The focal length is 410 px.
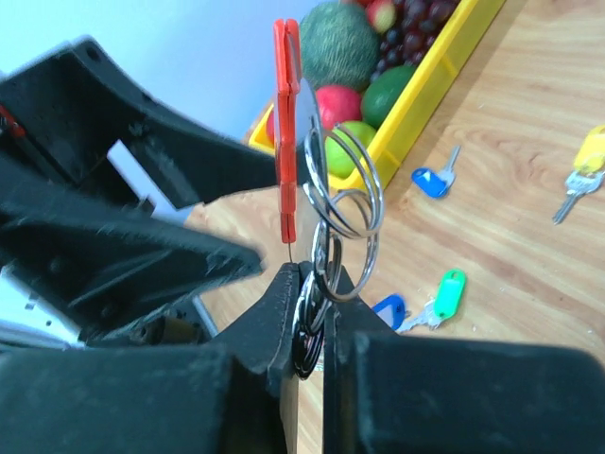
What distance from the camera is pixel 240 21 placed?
0.719 meters

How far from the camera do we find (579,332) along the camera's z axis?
0.288 metres

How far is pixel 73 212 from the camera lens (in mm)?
144

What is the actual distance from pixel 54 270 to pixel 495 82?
44.4 centimetres

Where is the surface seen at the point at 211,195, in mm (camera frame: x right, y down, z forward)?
(-53, -18, 236)

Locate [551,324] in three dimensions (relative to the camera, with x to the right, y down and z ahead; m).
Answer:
(0.190, 0.074, 0.302)

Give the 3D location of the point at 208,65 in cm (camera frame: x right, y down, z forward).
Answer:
(-16.7, -28.7, 72.2)

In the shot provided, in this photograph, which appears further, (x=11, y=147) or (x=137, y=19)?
(x=137, y=19)

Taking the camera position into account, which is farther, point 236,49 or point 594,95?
point 236,49

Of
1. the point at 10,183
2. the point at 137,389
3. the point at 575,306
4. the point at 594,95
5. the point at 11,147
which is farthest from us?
the point at 594,95

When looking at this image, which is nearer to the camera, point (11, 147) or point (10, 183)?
point (10, 183)

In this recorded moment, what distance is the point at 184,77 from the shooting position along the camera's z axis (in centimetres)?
71.1

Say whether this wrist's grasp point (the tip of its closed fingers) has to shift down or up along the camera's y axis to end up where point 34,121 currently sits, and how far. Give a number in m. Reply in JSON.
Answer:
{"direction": "up", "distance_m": 0.063}

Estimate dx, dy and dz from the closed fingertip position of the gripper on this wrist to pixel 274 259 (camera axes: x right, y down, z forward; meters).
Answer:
(-0.035, 0.027, 0.404)

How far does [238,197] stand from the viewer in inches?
26.84

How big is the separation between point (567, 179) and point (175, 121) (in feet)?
1.051

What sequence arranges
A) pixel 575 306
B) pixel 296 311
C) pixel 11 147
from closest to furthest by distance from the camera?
pixel 296 311 < pixel 11 147 < pixel 575 306

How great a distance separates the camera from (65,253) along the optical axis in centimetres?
15.7

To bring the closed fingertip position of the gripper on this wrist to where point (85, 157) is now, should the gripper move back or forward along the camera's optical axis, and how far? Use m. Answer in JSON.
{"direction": "forward", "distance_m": 0.048}

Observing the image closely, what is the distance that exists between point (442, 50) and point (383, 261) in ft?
0.765

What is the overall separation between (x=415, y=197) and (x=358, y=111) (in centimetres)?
13.2

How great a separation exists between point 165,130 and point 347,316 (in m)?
0.158

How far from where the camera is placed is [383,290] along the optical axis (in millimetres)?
415

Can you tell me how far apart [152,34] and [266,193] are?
325 millimetres

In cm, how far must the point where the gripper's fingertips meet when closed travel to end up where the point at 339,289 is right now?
3.9

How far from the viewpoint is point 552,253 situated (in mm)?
323

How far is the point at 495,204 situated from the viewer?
373mm
